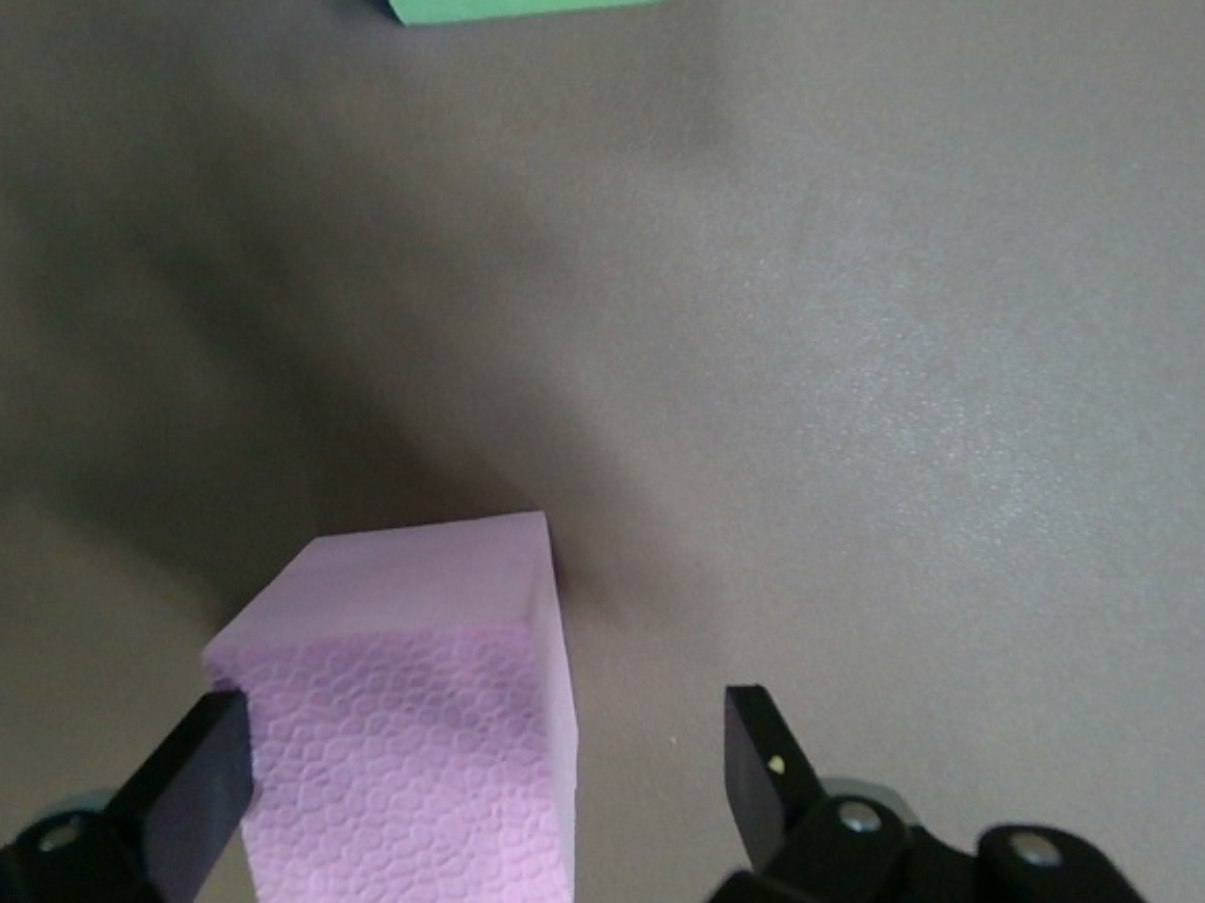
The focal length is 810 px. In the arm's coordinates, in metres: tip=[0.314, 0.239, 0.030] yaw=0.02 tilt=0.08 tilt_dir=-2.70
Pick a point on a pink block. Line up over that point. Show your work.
Pink block: pixel (404, 716)
Spot straight below the gripper: (491, 699)
Gap right in the image: about -0.011 m
Gap up in the image: about 0.010 m (measured in the arm's xy plane; from this camera angle, the point appears below the landing spot)
Image right, in the arm's axes = (cos(yaw), sin(yaw)) = (cos(0.02), sin(0.02)) = (1.000, 0.020)
Image up, in the arm's axes = (-sin(yaw), cos(yaw)) = (-0.020, 1.000)
Move = gap right * image right + gap up * image up = -0.011 * (1.000, 0.020) + 0.010 * (-0.020, 1.000) = (-0.011, 0.010) m
Goal = tip + move = (0.314, 0.239) + (-0.011, 0.010) = (0.303, 0.249) m
Length of the move = sqrt((-0.011)^2 + 0.010^2) = 0.015 m
Lined up already (within 0.02 m)? 0.015 < 0.02, so yes
